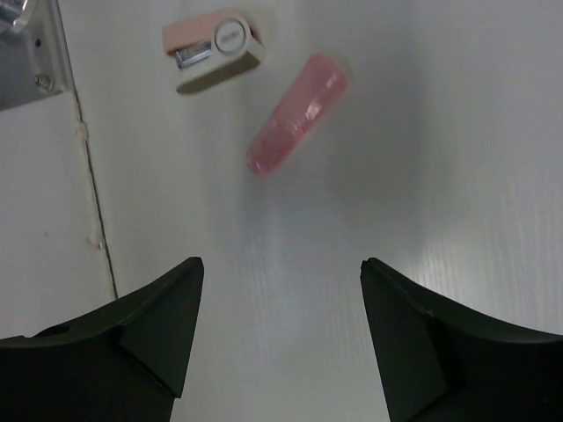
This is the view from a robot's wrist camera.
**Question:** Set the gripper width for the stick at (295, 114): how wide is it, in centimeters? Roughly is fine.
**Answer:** 3 centimeters

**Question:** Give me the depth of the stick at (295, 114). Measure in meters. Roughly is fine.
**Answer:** 0.22 meters

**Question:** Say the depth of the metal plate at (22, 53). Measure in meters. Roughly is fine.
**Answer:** 0.28 meters

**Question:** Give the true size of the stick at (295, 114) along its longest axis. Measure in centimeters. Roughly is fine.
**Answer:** 9 centimeters

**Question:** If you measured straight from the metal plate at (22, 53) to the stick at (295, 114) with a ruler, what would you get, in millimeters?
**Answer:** 234 millimeters

